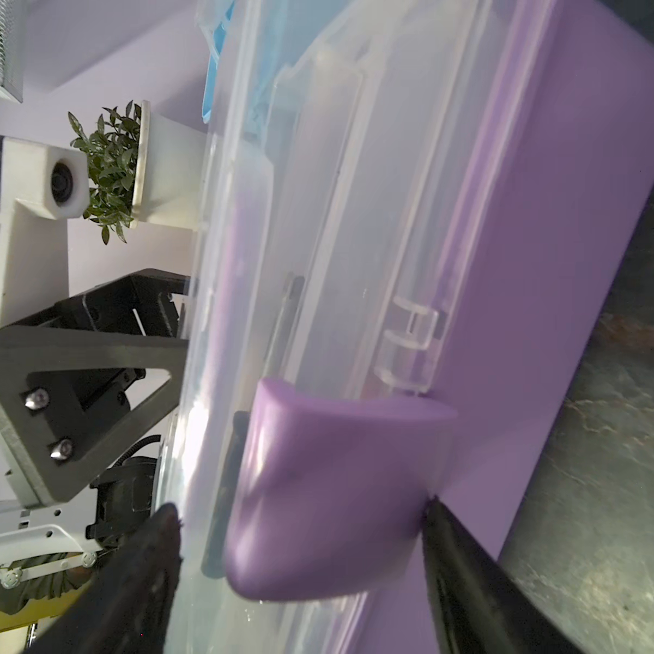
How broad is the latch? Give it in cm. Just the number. 4.5
